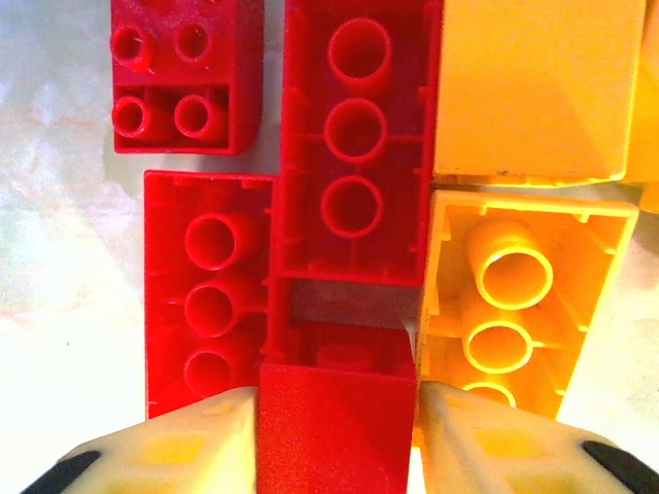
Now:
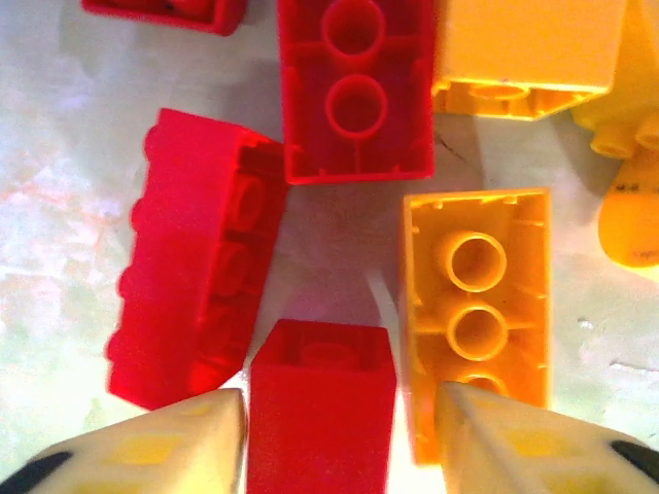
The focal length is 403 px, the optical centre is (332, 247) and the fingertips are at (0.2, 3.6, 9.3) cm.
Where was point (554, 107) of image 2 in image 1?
[573, 182]
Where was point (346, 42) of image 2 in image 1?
[348, 142]
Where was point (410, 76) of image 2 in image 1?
[410, 173]
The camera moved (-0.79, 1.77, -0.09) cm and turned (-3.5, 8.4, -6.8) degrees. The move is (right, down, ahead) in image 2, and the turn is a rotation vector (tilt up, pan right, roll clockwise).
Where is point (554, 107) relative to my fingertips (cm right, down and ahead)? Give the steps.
In image 1: (573, 182)
Lens distortion: small
Corrected for the turn = (573, 182) rotated by (3.5, -8.4, 6.8) degrees = (507, 186)
Shift in y = 186 - 107 = 79 px
Pixels from centre = 186 - 247 = -61 px
Depth = (focal length * move down - pixels from centre * move ahead) / shift = (403 * 1.77 - (-61) * (-0.09)) / 79 = (713.31 - 5.49) / 79 = 707.82 / 79 = 9.0 cm
Right of the camera = (x - centre x) * depth / focal length = (554 - 332) * 9.0 / 403 = 5.0 cm
Down from the camera = (y - centre y) * depth / focal length = (107 - 247) * 9.0 / 403 = -3.1 cm
Offset = (right, down, depth) - fingertips = (5.0, -3.1, 9.0) - (0.2, 3.6, 9.3) = (4.8, -6.7, -0.3) cm
Between the fingers? no
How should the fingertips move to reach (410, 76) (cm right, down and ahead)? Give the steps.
In image 1: (410, 173)
Lens distortion: small
Corrected for the turn = (410, 173) rotated by (3.5, -8.4, 6.8) degrees = (360, 155)
Shift in y = 155 - 76 = 79 px
Pixels from centre = 155 - 247 = -92 px
Depth = (focal length * move down - pixels from centre * move ahead) / shift = (403 * 1.77 - (-92) * (-0.09)) / 79 = (713.31 - 8.28) / 79 = 705.03 / 79 = 8.9 cm
Right of the camera = (x - centre x) * depth / focal length = (410 - 332) * 8.9 / 403 = 1.7 cm
Down from the camera = (y - centre y) * depth / focal length = (76 - 247) * 8.9 / 403 = -3.8 cm
Offset = (right, down, depth) - fingertips = (1.7, -3.8, 8.9) - (0.2, 3.6, 9.3) = (1.5, -7.4, -0.4) cm
Between the fingers? no
